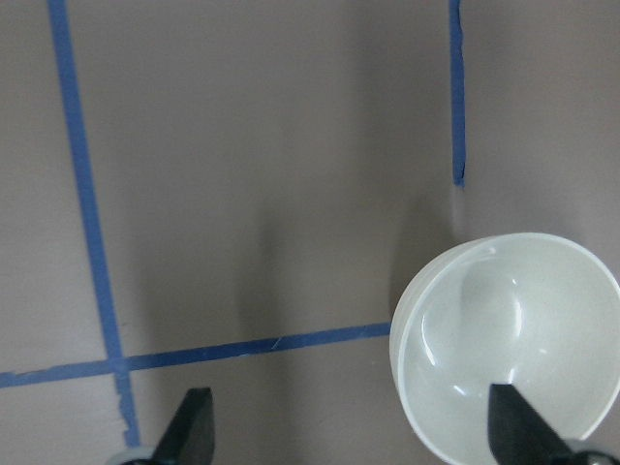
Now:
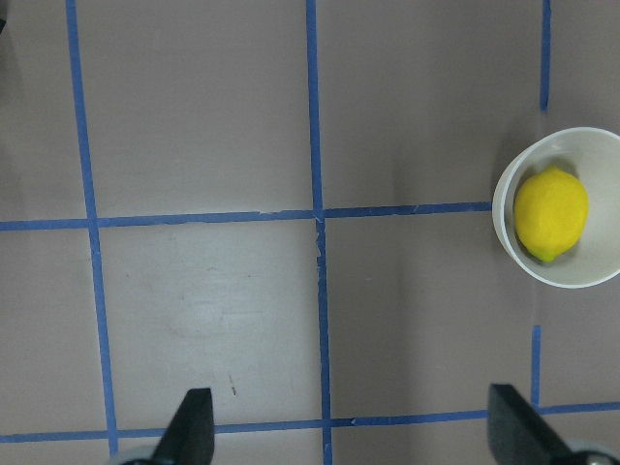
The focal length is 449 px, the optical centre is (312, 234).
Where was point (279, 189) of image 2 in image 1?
[44, 332]
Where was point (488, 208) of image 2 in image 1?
[387, 332]
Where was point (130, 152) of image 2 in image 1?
out of view
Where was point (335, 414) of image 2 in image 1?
out of view
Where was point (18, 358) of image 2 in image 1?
out of view
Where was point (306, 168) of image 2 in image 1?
[89, 294]
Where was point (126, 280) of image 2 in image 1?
out of view
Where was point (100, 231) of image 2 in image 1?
out of view
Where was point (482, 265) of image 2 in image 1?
[384, 415]
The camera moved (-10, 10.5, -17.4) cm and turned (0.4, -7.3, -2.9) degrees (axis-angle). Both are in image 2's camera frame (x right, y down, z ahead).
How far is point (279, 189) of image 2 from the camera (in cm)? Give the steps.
Same point in image 1: (44, 332)
Lens distortion: small
Without the rotation = (44, 332) rotated by (-0.4, 7.3, 2.9) degrees = (112, 317)
Parallax in x = 112 - 279 = -167 px
Pixels from centre = 112 - 312 = -200 px
Depth = (focal length × move right - pixels from centre × move ahead) / parallax = (449 × (-10) - (-200) × (-17.4)) / (-167) = (-4490 - 3480) / (-167) = -7970 / (-167) = 47.7 cm
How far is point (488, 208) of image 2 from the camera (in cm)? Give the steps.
Same point in image 1: (387, 332)
Lens distortion: small
Without the rotation = (387, 332) rotated by (-0.4, 7.3, 2.9) degrees = (442, 343)
Parallax in y = 343 - 208 = 135 px
Pixels from centre = 343 - 234 = 109 px
Depth = (focal length × move down - pixels from centre × move ahead) / parallax = (449 × 10.5 - 109 × (-17.4)) / 135 = (4714.5 - (-1896.6)) / 135 = 6611.1 / 135 = 49.0 cm
